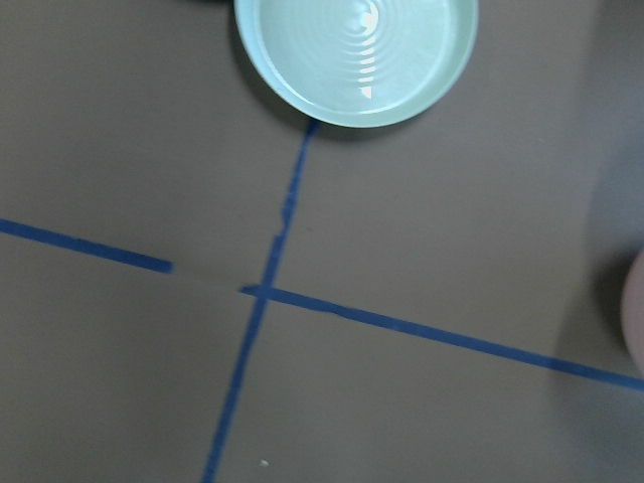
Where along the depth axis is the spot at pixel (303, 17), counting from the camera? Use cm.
35.9 cm
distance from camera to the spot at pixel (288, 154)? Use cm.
36.6 cm
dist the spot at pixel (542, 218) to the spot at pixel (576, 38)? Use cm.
15.7 cm
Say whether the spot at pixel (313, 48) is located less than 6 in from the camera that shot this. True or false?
false
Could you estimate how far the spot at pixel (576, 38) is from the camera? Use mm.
397 mm
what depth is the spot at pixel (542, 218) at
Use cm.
39.6 cm
